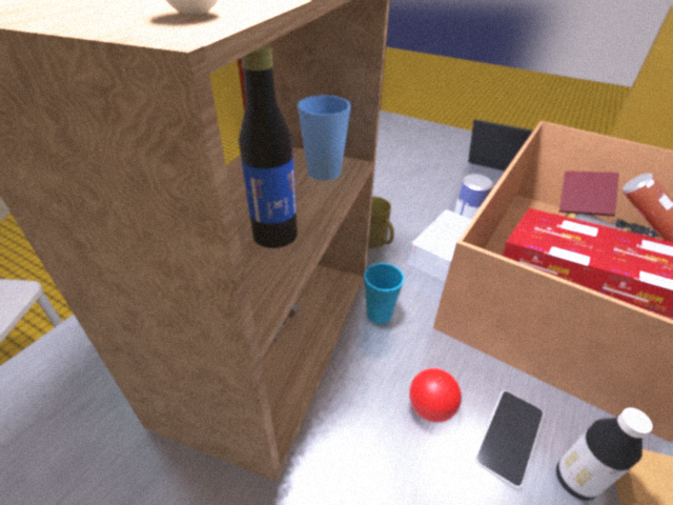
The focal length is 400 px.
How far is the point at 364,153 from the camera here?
2.286 feet

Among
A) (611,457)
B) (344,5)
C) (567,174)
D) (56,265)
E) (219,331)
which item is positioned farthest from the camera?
(567,174)

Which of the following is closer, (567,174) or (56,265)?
(56,265)

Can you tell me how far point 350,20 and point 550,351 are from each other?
0.60 metres

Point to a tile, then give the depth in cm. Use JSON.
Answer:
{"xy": [589, 193], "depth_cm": 87.0}

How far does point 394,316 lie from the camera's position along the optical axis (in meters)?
0.82

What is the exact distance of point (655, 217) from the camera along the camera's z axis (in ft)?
2.42

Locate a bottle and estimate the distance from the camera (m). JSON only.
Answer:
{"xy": [267, 156], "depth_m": 0.436}

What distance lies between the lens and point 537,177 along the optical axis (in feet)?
3.64

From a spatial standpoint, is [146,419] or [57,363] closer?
[146,419]

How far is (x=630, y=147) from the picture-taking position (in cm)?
95.3

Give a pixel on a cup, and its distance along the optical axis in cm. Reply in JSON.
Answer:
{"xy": [382, 298], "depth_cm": 74.2}

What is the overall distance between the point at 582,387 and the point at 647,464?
130 mm

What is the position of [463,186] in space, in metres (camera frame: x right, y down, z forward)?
(0.321, -0.166, 1.020)

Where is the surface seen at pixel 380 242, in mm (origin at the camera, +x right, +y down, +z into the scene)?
(105, -24, 973)

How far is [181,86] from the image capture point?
8.71 inches

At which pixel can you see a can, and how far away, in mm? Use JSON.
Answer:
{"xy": [472, 195], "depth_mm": 1006}

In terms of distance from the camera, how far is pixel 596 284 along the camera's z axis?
2.214ft

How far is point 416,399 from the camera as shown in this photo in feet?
2.04

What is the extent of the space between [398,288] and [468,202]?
1.356 feet

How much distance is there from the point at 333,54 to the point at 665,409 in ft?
2.40
